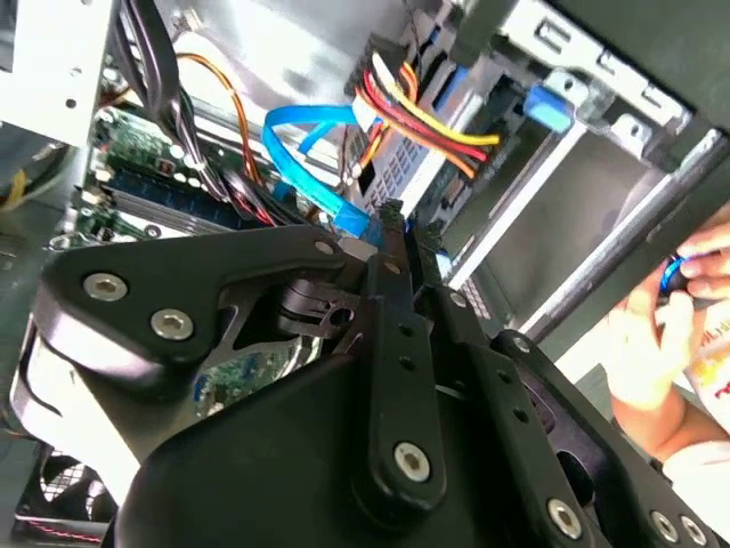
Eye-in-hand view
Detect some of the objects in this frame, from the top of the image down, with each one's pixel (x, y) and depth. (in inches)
1. black cable bundle: [161, 93]; 7.0 in
2. green motherboard: [139, 185]; 11.2 in
3. black computer fan: [80, 494]; 12.3 in

